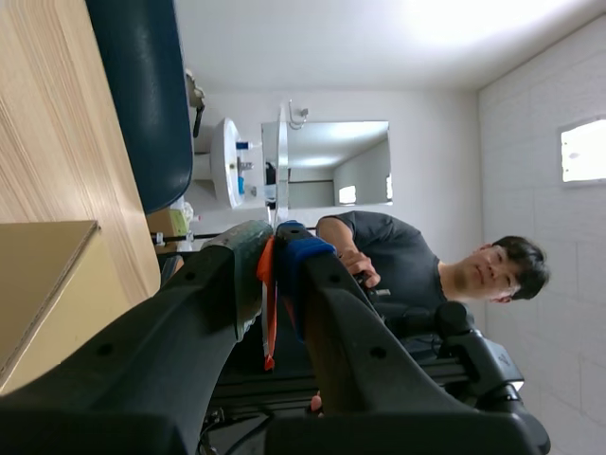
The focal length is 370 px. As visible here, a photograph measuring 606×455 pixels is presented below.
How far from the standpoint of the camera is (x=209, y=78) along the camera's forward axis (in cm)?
231.4

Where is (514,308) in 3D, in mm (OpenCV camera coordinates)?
(1360, 551, 2427)

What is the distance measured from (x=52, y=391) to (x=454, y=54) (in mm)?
2438

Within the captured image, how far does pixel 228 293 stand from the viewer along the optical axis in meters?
0.098

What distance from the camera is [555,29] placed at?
6.051 feet

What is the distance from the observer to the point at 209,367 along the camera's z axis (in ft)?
0.299

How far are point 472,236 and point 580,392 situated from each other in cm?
114.1

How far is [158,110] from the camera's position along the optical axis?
523mm

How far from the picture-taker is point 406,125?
2.636 meters

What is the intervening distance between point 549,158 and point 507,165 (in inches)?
13.53

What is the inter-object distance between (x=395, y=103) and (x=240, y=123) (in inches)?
43.07

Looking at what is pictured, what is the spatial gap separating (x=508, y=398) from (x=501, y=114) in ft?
7.050

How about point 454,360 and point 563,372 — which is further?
point 563,372

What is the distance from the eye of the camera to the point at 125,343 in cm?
6.5

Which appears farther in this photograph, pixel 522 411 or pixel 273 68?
pixel 273 68

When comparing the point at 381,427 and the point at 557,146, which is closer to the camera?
the point at 381,427

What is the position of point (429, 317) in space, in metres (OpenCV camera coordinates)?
(0.333, 0.254, 1.020)

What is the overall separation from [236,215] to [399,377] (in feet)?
7.848

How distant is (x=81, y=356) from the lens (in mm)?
62

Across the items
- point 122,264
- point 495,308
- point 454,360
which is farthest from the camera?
point 495,308

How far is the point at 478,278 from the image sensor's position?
1090 millimetres

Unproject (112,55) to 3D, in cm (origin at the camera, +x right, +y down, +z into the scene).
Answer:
(-24.3, -21.0, 45.2)

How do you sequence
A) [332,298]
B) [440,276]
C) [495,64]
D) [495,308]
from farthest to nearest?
[495,308] > [495,64] > [440,276] > [332,298]
